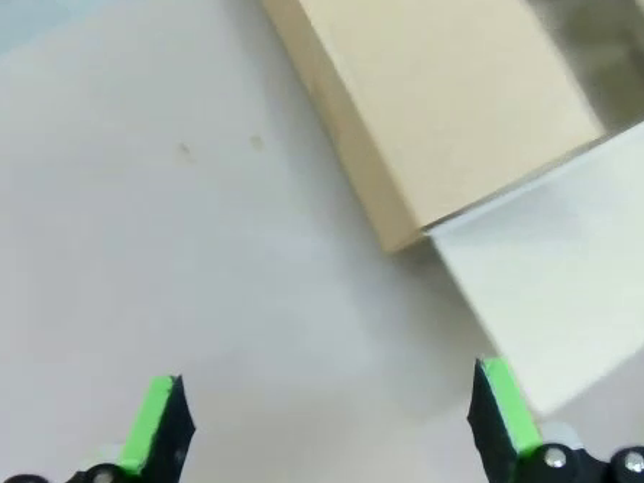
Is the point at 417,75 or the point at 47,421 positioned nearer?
the point at 417,75

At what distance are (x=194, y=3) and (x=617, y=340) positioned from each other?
424mm

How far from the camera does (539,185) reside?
32.1 cm

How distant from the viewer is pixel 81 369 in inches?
14.60

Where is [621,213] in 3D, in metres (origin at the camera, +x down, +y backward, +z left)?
(-0.017, -0.314, -0.202)

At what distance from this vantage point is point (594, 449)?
40.4 centimetres

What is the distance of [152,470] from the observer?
10.4cm

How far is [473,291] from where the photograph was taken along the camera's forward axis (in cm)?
29.9

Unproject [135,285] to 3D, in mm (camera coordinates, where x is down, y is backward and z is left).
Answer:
(35, -385, 143)

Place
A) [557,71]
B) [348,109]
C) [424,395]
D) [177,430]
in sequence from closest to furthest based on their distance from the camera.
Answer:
1. [177,430]
2. [557,71]
3. [348,109]
4. [424,395]

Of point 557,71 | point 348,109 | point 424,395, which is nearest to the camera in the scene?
point 557,71

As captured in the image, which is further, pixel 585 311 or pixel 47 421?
pixel 47 421

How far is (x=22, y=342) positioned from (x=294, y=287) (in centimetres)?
22.5

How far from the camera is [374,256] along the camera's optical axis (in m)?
0.41

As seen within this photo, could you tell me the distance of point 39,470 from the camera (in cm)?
35.3

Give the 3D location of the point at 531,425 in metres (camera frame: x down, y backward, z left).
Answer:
(0.043, -0.110, -0.049)

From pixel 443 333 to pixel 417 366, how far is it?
33 millimetres

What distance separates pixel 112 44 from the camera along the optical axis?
0.41m

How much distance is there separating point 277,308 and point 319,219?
0.08 meters

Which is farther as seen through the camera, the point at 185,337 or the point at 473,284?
the point at 185,337

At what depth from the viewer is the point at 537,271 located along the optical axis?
302 mm

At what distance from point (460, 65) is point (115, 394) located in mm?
338

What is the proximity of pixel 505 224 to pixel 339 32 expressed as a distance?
0.522 ft
